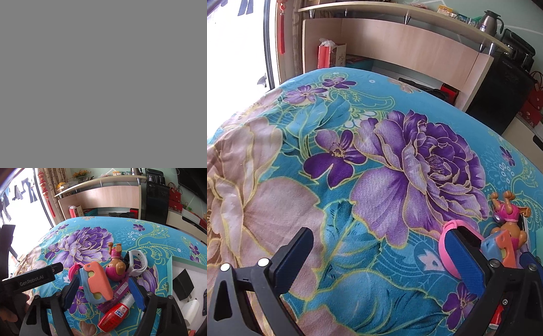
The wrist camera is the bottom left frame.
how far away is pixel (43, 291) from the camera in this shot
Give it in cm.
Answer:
Roughly 14.2 cm from the viewpoint.
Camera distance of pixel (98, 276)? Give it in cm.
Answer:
Looks like 11.9 cm.
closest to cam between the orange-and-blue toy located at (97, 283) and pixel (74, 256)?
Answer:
The orange-and-blue toy located at (97, 283) sits closer.
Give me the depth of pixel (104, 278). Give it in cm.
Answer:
It's roughly 11.8 cm from the lens.
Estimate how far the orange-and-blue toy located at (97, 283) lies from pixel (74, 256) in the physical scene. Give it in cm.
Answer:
About 12.1 cm.
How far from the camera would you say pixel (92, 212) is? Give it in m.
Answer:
About 1.397 m.
